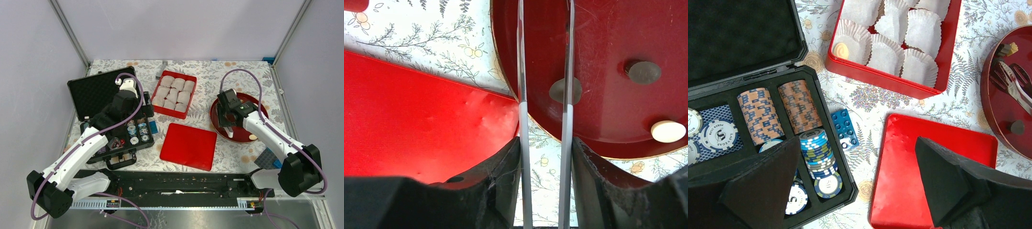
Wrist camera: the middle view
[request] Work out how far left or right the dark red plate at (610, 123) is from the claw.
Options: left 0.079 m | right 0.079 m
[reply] right 0.079 m
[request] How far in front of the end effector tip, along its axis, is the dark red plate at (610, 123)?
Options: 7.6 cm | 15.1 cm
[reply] 7.6 cm
